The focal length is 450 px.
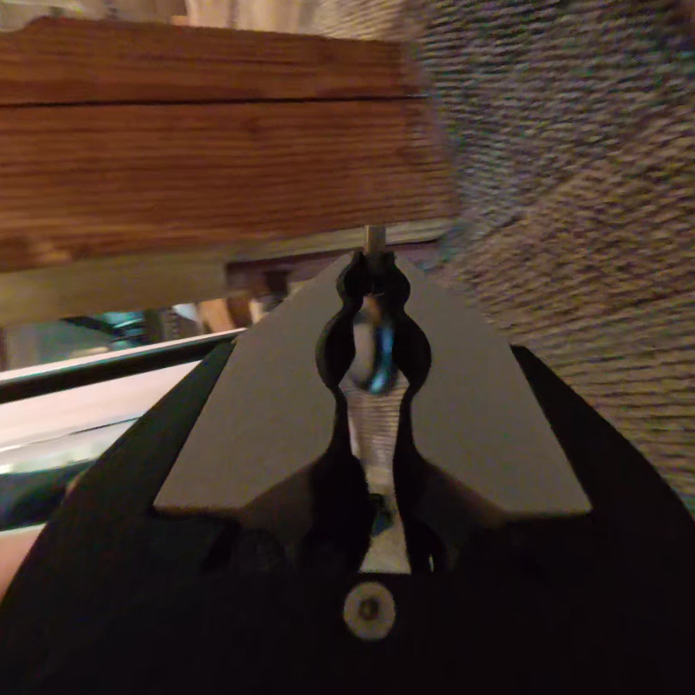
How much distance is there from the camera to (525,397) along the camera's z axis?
3.21 inches

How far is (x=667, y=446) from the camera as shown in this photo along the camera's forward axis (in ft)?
0.865

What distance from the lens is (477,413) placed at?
79mm

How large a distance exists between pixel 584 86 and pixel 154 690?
0.327m

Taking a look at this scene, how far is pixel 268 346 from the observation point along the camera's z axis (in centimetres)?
9.6

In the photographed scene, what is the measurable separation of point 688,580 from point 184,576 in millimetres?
63

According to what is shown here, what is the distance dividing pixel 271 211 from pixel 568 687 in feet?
1.116

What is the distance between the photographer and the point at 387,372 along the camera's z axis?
611 millimetres

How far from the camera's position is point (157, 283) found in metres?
0.396

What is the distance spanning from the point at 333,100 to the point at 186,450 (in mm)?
379

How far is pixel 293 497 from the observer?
0.070 metres

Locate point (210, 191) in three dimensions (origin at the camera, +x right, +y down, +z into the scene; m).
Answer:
(-0.103, -0.119, 0.332)

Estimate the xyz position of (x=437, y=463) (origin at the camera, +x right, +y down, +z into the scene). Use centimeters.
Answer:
(1.4, 1.8, 7.1)

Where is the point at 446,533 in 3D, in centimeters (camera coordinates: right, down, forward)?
(1.7, 3.0, 7.7)

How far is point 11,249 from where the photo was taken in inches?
11.72

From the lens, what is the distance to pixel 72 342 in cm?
342.6
